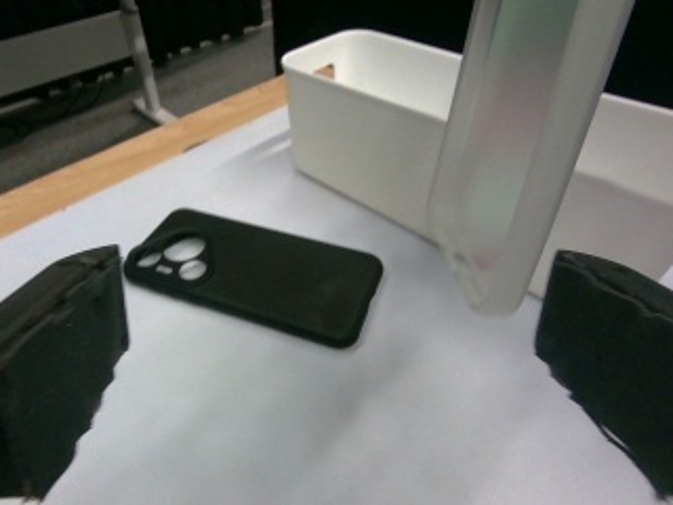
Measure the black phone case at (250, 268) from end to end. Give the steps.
Real span ~ 15.6 cm
Endpoints: (150, 237), (367, 306)
Span in pixels = sqrt((367 - 150)**2 + (306 - 237)**2) = 228 px
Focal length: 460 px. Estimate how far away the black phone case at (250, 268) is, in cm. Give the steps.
Distance from the camera = focal length * real span / span in pixels = 460 * 15.6 / 228 = 31.5 cm
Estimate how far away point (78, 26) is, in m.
1.487
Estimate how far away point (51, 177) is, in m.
0.438
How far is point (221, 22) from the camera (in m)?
2.316
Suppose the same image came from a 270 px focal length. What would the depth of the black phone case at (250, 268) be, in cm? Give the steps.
Distance from the camera = focal length * real span / span in pixels = 270 * 15.6 / 228 = 18.5 cm
